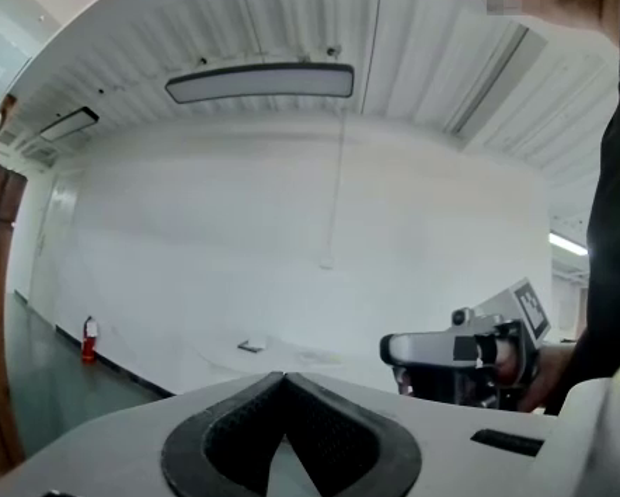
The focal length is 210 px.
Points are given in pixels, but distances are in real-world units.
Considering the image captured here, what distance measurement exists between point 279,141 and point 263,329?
1.44 meters

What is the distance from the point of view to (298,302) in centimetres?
135.0

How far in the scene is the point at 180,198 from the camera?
5.161 ft

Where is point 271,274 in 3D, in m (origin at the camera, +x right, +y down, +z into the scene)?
(-0.256, 0.173, 1.396)

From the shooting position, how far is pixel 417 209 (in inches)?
56.71

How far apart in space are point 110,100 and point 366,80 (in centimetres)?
241.4

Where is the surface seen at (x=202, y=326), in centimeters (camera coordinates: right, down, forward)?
(-76.6, 56.0, 134.0)

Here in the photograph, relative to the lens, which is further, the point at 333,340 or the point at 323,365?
the point at 333,340

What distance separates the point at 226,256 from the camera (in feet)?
4.73

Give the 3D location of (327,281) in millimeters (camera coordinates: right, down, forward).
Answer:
(116, 212, 1369)

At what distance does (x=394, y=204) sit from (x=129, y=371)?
2.55m

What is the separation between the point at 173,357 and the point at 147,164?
6.020ft

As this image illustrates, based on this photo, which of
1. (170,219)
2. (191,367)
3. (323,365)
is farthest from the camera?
(170,219)

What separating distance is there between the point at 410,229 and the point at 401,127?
2.869 ft

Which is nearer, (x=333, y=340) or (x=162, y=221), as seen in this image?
(x=333, y=340)

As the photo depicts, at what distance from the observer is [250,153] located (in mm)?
1614

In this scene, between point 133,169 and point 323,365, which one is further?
point 133,169

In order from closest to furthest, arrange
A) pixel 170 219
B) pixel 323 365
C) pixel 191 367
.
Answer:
pixel 323 365
pixel 191 367
pixel 170 219

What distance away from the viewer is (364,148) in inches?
61.60

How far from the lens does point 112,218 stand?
1.60 meters

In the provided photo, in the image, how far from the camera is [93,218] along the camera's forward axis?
5.335ft

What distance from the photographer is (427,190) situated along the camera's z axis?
1.47 m

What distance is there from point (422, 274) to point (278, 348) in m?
1.03
